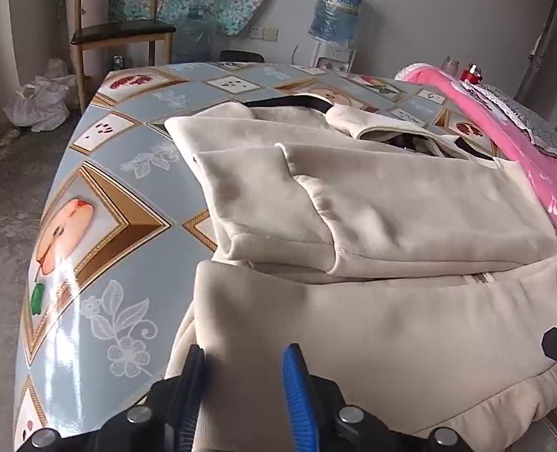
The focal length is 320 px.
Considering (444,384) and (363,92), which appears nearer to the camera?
(444,384)

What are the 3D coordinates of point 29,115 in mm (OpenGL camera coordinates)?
(-1054, 549, -1032)

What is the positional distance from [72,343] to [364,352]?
155 millimetres

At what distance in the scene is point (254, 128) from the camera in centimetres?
28.5

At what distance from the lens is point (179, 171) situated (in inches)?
9.75

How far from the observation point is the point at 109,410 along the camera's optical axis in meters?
0.11

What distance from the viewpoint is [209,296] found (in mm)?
133

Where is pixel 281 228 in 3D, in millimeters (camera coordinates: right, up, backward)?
(1, -1, -181)

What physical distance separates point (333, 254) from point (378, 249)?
3.3 cm

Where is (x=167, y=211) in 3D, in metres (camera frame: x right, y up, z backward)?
(-0.076, 0.011, -0.212)

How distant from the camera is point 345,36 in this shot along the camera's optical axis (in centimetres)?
160.4

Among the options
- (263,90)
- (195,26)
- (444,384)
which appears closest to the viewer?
(444,384)

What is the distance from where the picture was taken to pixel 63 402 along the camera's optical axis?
11.1cm

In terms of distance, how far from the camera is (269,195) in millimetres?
209

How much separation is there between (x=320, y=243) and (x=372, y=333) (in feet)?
0.19

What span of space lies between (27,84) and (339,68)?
162.5 cm

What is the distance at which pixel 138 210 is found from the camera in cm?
20.6

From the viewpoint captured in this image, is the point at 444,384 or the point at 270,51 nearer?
the point at 444,384

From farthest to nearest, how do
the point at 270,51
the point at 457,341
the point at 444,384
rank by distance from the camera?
the point at 270,51, the point at 457,341, the point at 444,384

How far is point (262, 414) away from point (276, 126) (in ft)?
0.82

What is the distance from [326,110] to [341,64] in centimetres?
161.5

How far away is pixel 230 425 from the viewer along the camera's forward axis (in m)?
0.10
